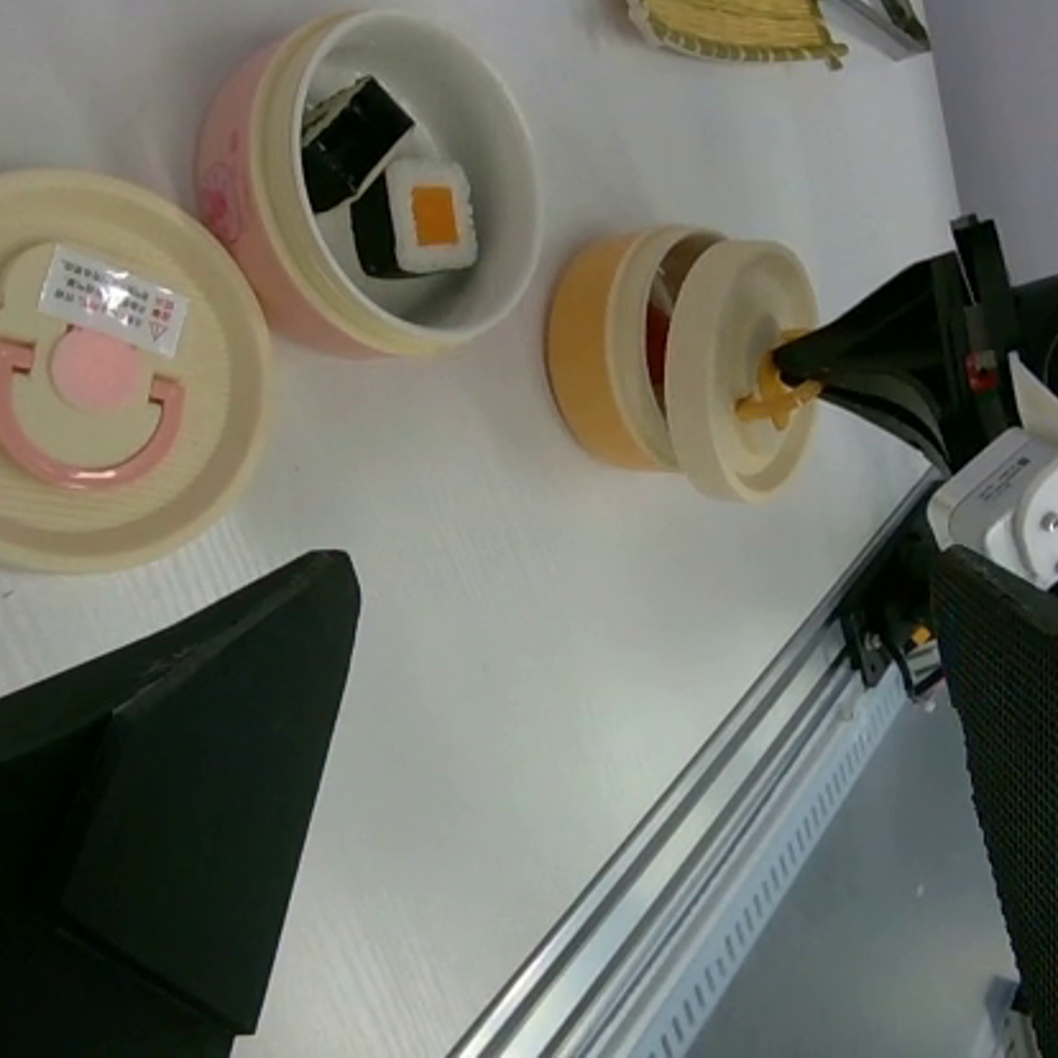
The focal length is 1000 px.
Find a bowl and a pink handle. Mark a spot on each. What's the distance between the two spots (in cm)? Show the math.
Bowl: at (323, 302), depth ≈ 31.3 cm
Pink handle: at (11, 356), depth ≈ 26.7 cm
Gap in the image plane ≈ 7.4 cm
Depth gap = 31.3 - 26.7 = 4.6 cm
Straight-line distance = √(gap in the image plane² + depth gap²) = √(7.4² + 4.6²) = 8.7 cm
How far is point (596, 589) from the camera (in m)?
0.480
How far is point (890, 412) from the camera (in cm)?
38.9
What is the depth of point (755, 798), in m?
0.585
